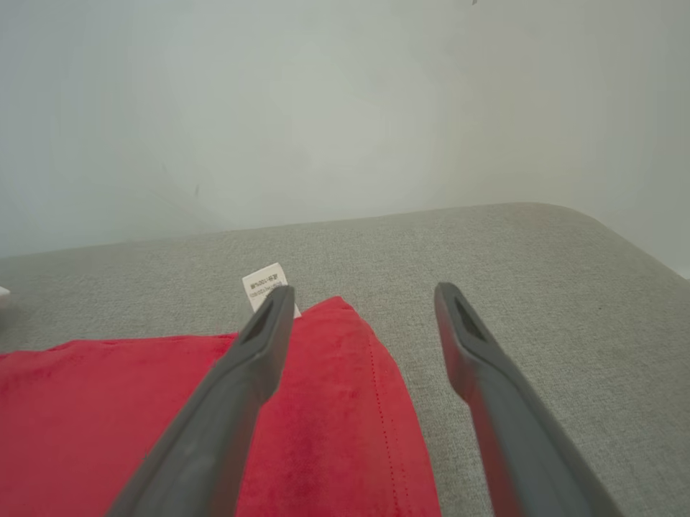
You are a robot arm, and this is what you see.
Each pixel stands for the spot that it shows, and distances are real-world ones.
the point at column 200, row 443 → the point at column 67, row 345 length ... 7.9 inches
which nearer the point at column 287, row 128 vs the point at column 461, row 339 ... the point at column 461, row 339
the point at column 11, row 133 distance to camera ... 18.5 inches
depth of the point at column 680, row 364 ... 7.1 inches
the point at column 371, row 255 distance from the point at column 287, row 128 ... 10.6 inches
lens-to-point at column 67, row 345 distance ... 8.4 inches
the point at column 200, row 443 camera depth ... 2.5 inches
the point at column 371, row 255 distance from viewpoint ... 11.8 inches
